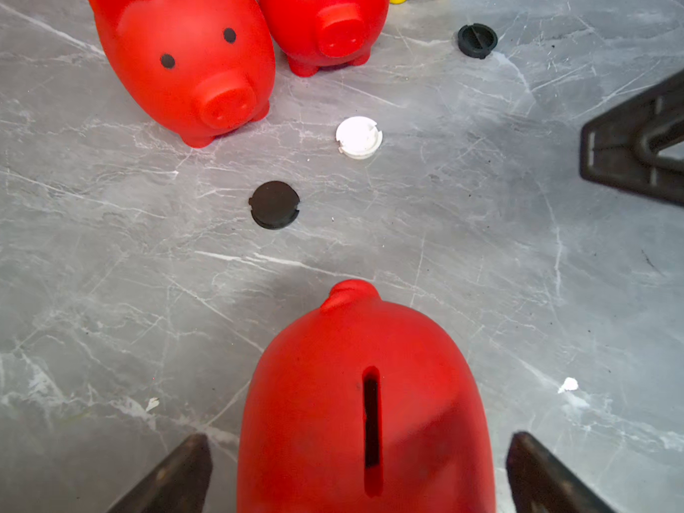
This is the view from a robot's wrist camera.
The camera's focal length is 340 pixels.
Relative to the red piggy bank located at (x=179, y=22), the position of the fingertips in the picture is lower.
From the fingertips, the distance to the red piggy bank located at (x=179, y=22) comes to 21.5 cm.
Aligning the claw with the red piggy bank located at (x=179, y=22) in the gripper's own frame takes 9.8 cm to the left and 11.4 cm up.
